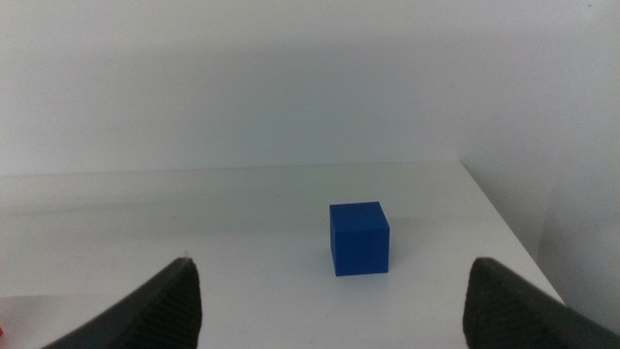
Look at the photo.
Q: Quick check: the small matte dark-blue cube seen at <358, 238> wider than 10 centimeters? Yes or no?
A: No.
Q: What's the range from the camera to the small matte dark-blue cube seen at <358, 238>? (Unit: centimeters) Digits only.
A: 39.5
